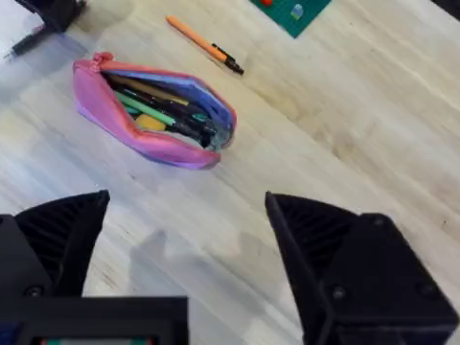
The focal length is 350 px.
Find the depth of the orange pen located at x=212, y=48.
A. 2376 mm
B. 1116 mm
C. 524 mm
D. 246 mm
C. 524 mm
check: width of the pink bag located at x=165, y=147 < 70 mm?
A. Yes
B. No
B. No
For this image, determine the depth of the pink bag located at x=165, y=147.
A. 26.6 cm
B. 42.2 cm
B. 42.2 cm
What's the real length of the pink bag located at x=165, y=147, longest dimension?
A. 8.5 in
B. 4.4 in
A. 8.5 in
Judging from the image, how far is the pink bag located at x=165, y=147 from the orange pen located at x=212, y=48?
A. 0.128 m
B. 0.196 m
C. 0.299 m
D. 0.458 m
B. 0.196 m
